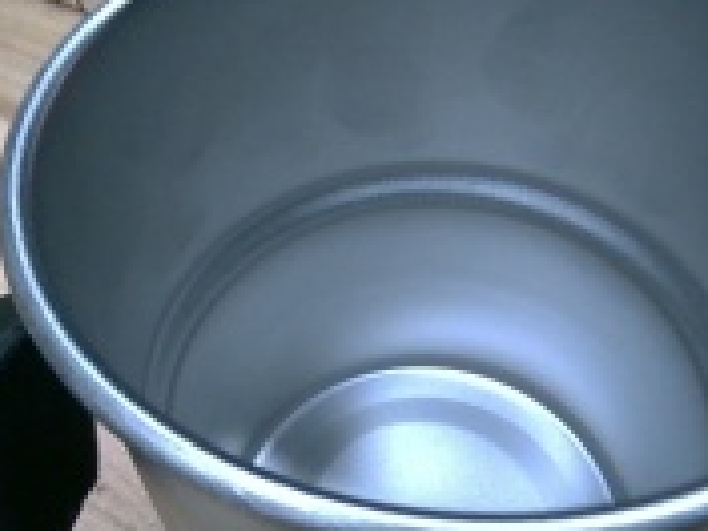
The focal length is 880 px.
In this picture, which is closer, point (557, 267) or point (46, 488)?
point (46, 488)

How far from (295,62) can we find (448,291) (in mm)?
38

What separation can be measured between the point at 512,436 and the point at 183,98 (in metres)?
0.065

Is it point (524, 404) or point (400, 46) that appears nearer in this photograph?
point (400, 46)

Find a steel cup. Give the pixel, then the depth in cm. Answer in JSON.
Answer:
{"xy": [476, 319], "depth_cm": 12.0}

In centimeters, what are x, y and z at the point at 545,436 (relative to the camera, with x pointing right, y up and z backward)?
(2.7, -2.4, -12.1)

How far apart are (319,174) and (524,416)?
0.046m

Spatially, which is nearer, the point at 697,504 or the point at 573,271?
the point at 697,504

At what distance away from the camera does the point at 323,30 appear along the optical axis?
97 millimetres

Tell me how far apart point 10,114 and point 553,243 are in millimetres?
150

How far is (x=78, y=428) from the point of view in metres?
0.087

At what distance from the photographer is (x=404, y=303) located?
0.393 feet

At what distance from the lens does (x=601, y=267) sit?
0.108 meters

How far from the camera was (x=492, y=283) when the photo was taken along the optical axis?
0.116 m

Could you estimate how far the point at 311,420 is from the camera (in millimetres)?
124

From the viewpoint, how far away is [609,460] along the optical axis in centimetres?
11.5

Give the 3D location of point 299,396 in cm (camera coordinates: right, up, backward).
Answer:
(-0.8, -1.9, -12.3)

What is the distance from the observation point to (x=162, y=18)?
3.42 inches
